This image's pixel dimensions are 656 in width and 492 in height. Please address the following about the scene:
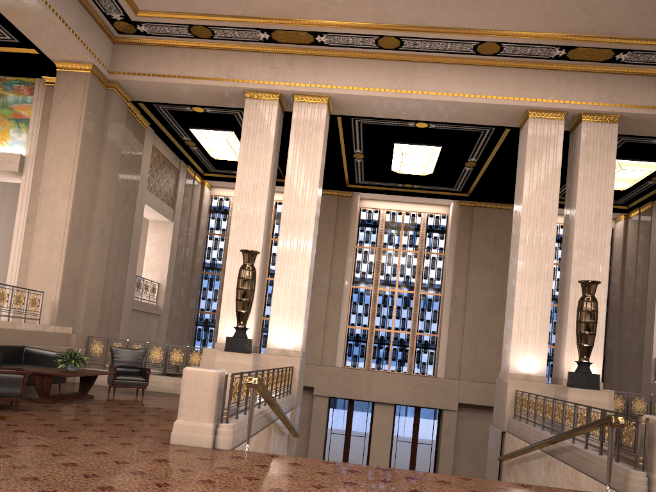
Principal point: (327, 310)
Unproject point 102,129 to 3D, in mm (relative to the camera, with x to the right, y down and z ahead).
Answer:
(-4756, -3824, 11920)

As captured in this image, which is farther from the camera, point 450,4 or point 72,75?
point 72,75

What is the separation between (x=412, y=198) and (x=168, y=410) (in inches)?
478

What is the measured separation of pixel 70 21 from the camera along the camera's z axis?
1027cm

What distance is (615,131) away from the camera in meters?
11.1

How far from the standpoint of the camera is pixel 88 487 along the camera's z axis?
13.0ft

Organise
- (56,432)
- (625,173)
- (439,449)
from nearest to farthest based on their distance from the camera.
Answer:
1. (56,432)
2. (625,173)
3. (439,449)

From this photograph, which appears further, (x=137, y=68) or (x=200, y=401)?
(x=137, y=68)

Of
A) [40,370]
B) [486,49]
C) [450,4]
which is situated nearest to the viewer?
[40,370]

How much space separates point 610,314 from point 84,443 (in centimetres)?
1680

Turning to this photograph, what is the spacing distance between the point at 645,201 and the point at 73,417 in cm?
1608

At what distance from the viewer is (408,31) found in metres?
10.6

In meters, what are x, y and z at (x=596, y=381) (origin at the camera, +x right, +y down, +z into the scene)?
(4.46, 1.17, 9.36)

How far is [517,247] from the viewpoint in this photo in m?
11.1

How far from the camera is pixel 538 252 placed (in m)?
11.0

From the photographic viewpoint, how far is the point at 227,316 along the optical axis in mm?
11389

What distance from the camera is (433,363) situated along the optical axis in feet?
59.9

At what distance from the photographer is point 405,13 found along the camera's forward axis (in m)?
10.1

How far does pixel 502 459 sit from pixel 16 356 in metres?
8.40

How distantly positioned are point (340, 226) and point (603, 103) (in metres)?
8.86

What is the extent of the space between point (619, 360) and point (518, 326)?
817 centimetres

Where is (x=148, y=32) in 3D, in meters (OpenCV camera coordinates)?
(-3.67, -5.68, 11.52)

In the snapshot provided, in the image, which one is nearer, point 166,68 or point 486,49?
point 486,49
